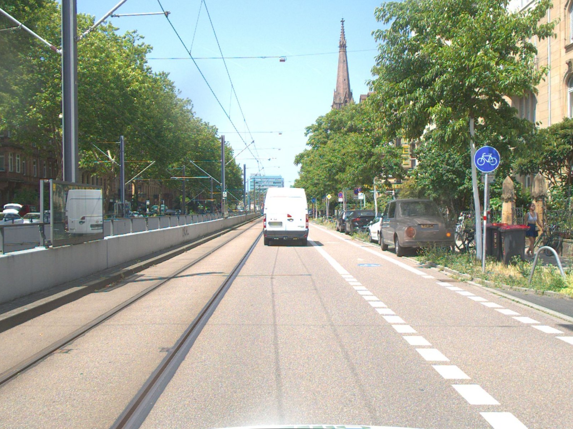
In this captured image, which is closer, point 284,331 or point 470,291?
point 284,331

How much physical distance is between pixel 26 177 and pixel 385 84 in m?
68.4

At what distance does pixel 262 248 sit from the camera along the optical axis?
24.3 m

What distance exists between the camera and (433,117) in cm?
1413

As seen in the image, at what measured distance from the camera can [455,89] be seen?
1420 cm

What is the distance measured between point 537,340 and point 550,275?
5.47m

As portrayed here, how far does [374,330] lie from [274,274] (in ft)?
23.7

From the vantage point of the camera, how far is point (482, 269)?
14447mm

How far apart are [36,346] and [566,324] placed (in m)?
7.11

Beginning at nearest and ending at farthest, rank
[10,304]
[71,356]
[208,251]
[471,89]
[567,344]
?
[71,356], [567,344], [10,304], [471,89], [208,251]

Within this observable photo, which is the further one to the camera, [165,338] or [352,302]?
[352,302]

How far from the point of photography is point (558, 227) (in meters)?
18.1

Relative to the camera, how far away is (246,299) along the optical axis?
10.6 meters

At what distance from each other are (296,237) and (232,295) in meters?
14.2

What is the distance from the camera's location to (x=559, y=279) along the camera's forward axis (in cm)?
1124

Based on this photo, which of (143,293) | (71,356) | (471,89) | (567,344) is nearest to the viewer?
(71,356)

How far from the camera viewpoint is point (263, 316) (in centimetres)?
867

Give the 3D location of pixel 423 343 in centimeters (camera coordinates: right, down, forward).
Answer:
(167, 150, 702)

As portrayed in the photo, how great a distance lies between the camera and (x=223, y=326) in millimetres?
7928

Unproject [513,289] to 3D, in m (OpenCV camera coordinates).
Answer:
(4.60, 1.44, 11.67)

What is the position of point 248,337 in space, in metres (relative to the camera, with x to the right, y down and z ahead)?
(-0.47, 1.46, 7.19)

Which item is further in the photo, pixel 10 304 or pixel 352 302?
pixel 352 302

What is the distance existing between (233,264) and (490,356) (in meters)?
11.5
